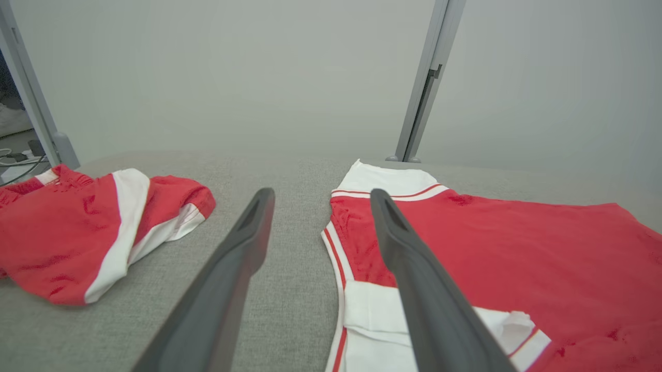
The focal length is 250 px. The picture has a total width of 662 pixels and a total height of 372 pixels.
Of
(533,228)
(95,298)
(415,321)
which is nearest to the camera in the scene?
(415,321)

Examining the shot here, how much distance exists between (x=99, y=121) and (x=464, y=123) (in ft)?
3.321

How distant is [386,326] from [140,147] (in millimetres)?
814

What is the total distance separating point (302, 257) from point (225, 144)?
578mm

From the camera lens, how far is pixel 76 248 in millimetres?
192

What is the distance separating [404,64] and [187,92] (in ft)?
1.805

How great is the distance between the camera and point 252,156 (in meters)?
0.418

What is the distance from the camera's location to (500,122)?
70.8cm

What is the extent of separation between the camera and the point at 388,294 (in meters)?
0.195

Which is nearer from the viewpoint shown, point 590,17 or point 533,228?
point 533,228

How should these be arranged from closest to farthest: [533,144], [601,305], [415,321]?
[415,321]
[601,305]
[533,144]

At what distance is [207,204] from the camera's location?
27.2cm

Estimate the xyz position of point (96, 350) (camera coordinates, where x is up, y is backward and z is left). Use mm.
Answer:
(-114, -158, 156)

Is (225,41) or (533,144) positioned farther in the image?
(533,144)

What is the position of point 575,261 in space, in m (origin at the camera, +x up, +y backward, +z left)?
(-0.089, -0.262, -0.265)

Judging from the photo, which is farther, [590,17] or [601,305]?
[590,17]

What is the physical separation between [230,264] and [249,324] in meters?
0.143

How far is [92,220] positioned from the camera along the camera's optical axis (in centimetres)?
20.8

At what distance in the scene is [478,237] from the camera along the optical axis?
279 mm

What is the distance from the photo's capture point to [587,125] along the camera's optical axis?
0.717m

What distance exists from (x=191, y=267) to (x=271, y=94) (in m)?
0.521

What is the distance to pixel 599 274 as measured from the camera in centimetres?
24.9

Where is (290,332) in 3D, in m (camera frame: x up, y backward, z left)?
(-0.111, -0.180, 0.029)
